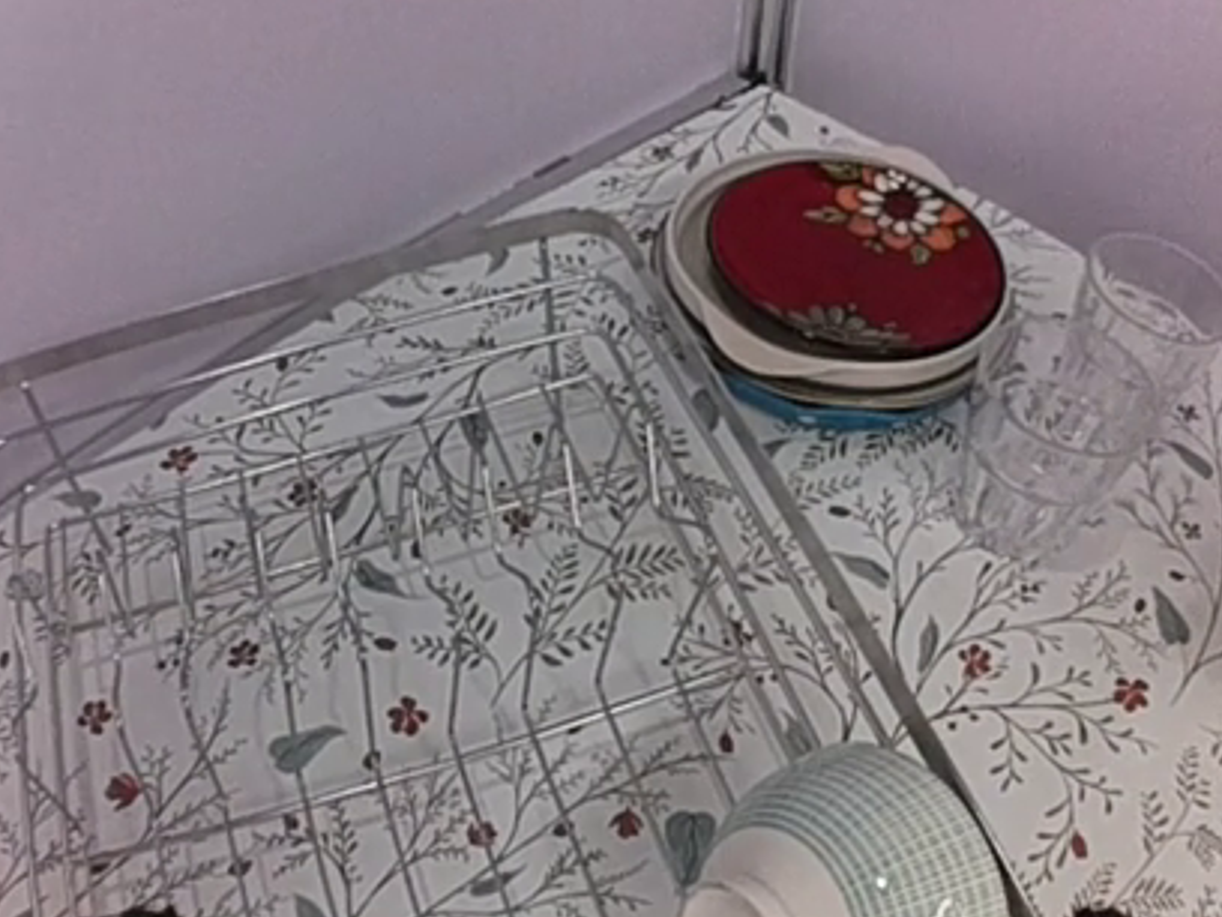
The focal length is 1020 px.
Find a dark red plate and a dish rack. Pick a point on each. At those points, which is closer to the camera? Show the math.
Dark red plate: pixel (858, 253), depth ~ 52.8 cm
Dish rack: pixel (378, 642), depth ~ 42.7 cm
Comparison: 42.7 < 52.8
Closer to the camera: dish rack
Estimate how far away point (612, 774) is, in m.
0.39
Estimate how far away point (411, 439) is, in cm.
50.0
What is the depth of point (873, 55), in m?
0.71
